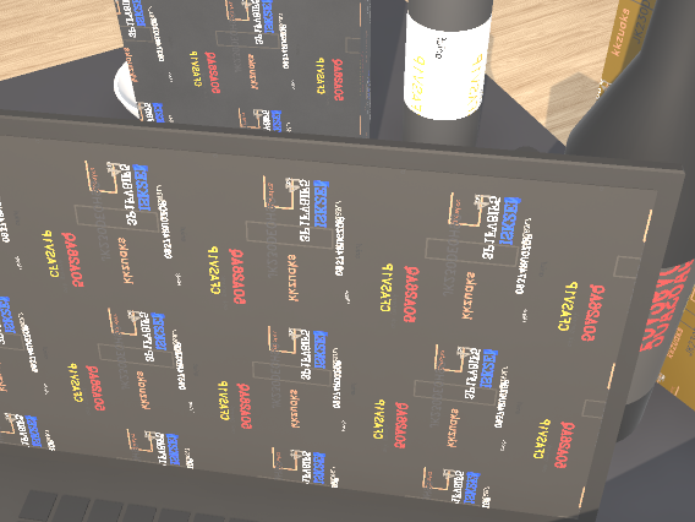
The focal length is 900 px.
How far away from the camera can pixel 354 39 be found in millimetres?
552

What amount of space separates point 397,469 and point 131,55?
314 millimetres

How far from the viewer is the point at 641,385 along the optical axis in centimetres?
48.8

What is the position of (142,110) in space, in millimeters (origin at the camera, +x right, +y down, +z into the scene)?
(-140, -103, 612)

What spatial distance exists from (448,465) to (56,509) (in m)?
0.21

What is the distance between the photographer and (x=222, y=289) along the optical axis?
42.2cm

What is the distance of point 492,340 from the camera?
415mm

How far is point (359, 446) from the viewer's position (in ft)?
1.52

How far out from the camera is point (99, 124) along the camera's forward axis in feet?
1.26

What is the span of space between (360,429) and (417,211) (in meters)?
0.13

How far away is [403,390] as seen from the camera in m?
0.44

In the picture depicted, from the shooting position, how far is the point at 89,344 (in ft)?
1.49

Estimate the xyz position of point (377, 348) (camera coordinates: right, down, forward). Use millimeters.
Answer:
(14, 42, 428)

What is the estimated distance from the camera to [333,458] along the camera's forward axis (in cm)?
47.2

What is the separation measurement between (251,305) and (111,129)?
0.10 metres

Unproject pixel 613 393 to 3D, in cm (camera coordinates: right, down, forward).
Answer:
(12.5, 6.2, 42.2)
